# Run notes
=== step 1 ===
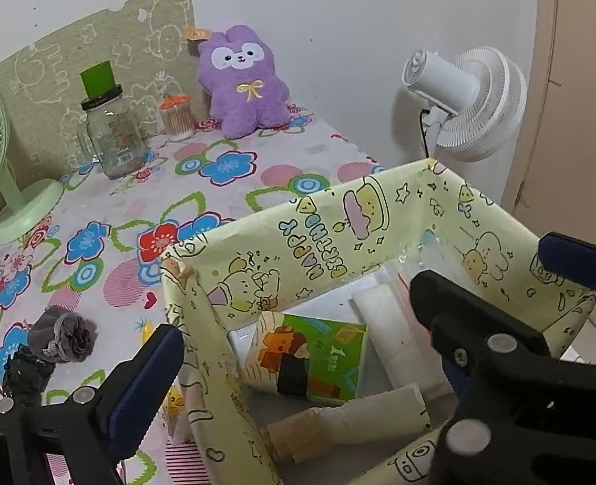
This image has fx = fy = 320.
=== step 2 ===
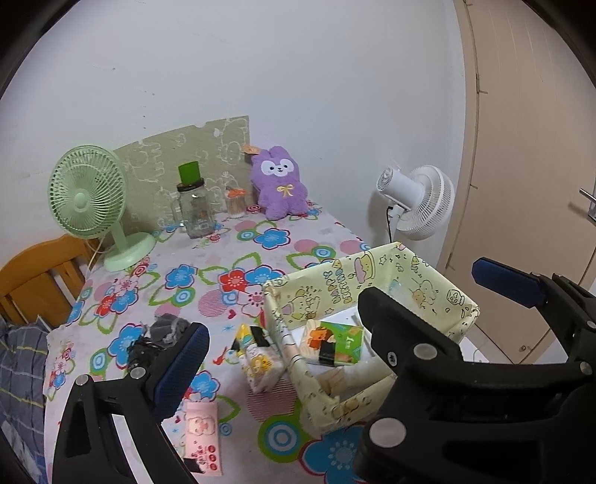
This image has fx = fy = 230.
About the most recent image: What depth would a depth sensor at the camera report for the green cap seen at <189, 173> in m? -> Roughly 0.459 m.
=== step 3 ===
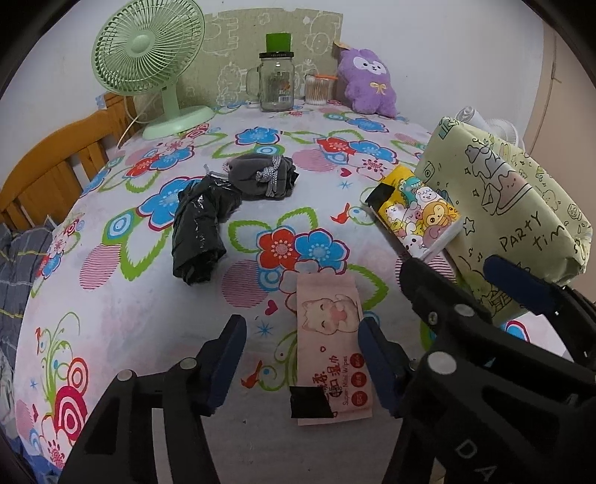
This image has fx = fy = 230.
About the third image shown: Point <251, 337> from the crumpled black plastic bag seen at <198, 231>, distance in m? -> I get 0.077 m.
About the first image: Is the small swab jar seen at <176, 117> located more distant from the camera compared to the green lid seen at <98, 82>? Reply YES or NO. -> YES
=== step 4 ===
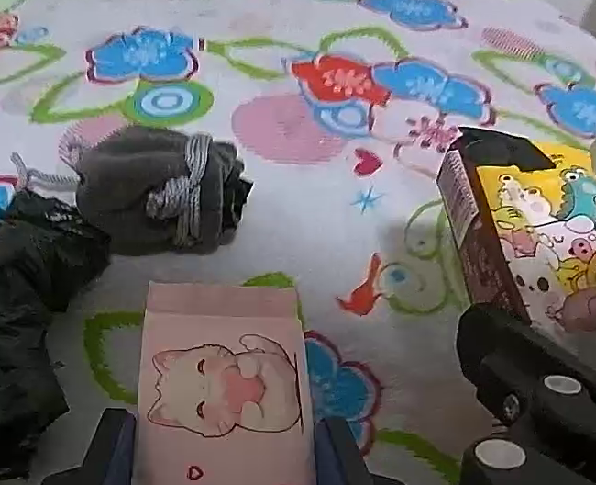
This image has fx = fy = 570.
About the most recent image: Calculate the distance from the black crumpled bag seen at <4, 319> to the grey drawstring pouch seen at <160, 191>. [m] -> Estimated: 0.067 m.
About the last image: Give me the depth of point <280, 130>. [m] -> I'd say 0.271 m.
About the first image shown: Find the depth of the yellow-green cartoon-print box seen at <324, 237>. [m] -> Approximately 0.206 m.
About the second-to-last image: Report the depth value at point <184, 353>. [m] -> About 0.117 m.
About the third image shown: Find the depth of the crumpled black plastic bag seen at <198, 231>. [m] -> Depth: 0.142 m.
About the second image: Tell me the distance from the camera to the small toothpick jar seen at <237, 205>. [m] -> Roughly 0.598 m from the viewpoint.
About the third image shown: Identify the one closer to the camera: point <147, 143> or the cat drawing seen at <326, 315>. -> It looks like the cat drawing seen at <326, 315> is nearer.
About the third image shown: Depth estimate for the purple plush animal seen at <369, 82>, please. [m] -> 0.391 m from the camera.
